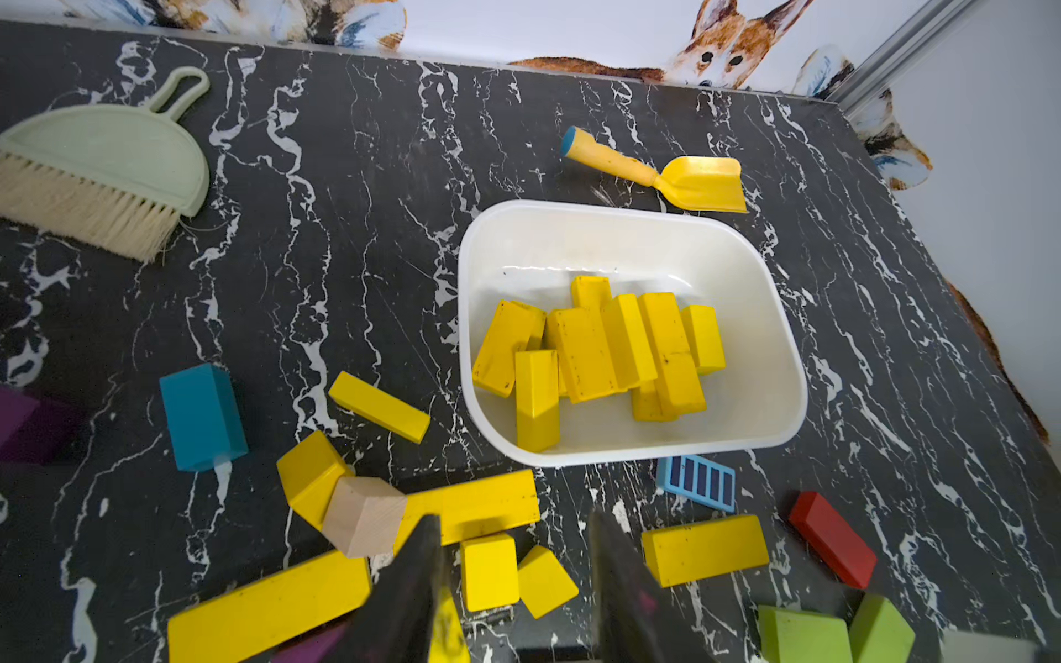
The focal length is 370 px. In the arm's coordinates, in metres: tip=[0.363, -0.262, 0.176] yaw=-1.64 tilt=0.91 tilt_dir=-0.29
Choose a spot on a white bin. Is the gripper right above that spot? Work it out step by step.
White bin: pixel (574, 241)
Going straight down, the gripper lands at: (450, 512)
Offset right in the picture ≈ 0.078 m
Offset up in the picture ≈ 0.177 m
Picture right, in the arm's axes = (cos(yaw), sin(yaw)) = (cos(-1.64), sin(-1.64)) = (-0.069, -0.998)
Picture up, in the arm's axes = (-sin(yaw), cos(yaw)) = (0.998, -0.069)
Move = offset right × picture right + offset up × picture up = 0.078 × (-0.069, -0.998) + 0.177 × (0.998, -0.069) = (0.171, -0.090) m
Goal = tip + move = (0.363, -0.262) + (0.171, -0.090) = (0.534, -0.352) m
Length of the move = √(0.171² + (-0.090)²) = 0.193 m
Lined up (within 0.02 m)? 0.193 ≥ 0.02, so no
